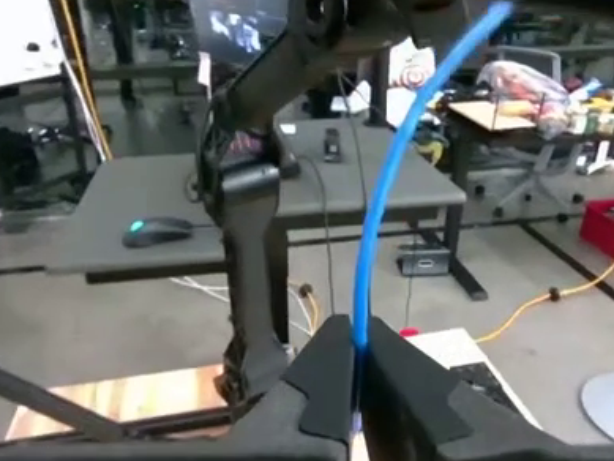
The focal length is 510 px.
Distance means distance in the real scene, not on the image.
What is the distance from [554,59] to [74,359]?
269.1 centimetres

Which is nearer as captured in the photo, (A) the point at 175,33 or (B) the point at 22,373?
(B) the point at 22,373

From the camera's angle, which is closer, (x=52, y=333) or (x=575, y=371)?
(x=575, y=371)

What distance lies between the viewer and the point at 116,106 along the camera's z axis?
11.150ft

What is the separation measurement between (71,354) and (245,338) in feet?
5.629

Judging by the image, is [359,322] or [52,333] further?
[52,333]

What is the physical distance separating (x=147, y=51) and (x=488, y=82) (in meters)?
2.164

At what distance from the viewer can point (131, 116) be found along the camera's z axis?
3406mm

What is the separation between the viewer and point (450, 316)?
229.0 cm

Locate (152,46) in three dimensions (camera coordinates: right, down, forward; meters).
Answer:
(-1.010, -1.199, 3.355)

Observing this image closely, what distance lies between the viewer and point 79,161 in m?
3.176

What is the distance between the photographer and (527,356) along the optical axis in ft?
6.688

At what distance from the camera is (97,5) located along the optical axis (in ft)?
10.354

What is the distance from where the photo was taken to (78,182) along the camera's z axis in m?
3.235

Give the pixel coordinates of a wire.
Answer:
(398,149)

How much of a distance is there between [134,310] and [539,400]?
1.740m

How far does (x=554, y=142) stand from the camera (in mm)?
2158

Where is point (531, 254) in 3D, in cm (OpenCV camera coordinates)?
(123.2, 13.6, 278.6)
